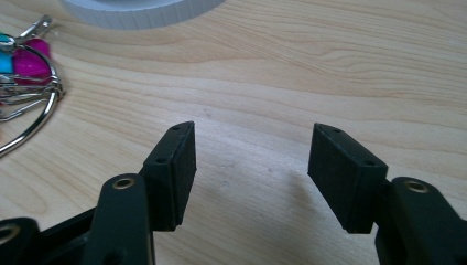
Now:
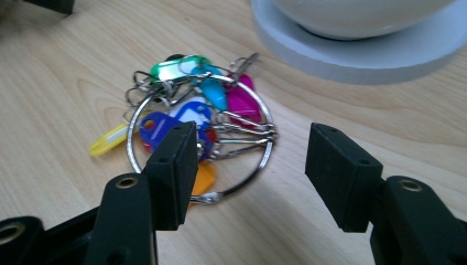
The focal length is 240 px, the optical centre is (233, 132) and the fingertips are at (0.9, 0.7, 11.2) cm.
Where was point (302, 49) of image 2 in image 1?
[88, 3]
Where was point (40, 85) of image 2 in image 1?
out of view
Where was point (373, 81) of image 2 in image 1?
[161, 21]
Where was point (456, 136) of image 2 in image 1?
[225, 51]
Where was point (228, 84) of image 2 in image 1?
[10, 48]
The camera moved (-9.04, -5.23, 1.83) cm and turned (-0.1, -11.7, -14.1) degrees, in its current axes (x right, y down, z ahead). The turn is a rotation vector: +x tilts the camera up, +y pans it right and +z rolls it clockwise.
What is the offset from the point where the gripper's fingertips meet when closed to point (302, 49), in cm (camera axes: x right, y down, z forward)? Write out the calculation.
In image 1: (88, 3)
Lens distortion: small
Corrected for the turn = (88, 3) rotated by (0.1, 11.7, 14.1) degrees = (179, -10)
Disparity in x = 179 - 302 = -123 px
Pixels from centre = 179 - 233 = -54 px
Depth = (focal length · move right - pixels from centre · move ahead) / disparity = (240 · (-9.04) - (-54) · 1.83) / (-123) = (-2169.6 - (-98.82)) / (-123) = -2070.78 / (-123) = 16.8 cm
Right of the camera = (x - centre x) · depth / focal length = (302 - 233) · 16.8 / 240 = 4.8 cm
Down from the camera = (y - centre y) · depth / focal length = (49 - 132) · 16.8 / 240 = -5.8 cm
From the fingertips = (right, down, depth) - fingertips = (4.8, -5.8, 16.8) - (0.9, 0.7, 11.2) = (3.9, -6.5, 5.6) cm
Between the fingers? no
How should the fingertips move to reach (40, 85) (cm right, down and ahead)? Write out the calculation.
In image 1: out of view, so can't triangulate
Depth by eye ≈ 19.6 cm
Right of the camera = (x - centre x) · depth / focal length = (40 - 233) · 19.6 / 240 = -15.8 cm
Down from the camera = (y - centre y) · depth / focal length = (85 - 132) · 19.6 / 240 = -3.8 cm
From the fingertips = (right, down, depth) - fingertips = (-15.8, -3.8, 19.6) - (0.9, 0.7, 11.2) = (-16.7, -4.5, 8.4) cm
Between the fingers? no
